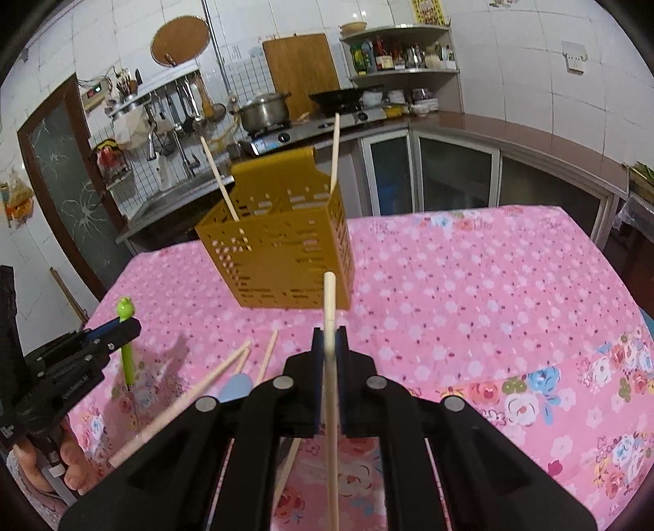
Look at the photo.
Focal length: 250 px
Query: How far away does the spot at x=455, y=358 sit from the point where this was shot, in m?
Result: 0.206 m
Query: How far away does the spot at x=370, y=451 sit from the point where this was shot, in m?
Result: 0.162 m
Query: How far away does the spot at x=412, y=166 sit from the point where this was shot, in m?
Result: 1.262 m
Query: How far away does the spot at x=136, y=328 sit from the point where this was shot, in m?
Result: 0.169 m
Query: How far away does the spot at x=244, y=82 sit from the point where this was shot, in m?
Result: 1.136 m
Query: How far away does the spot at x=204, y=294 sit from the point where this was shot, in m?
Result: 0.361 m
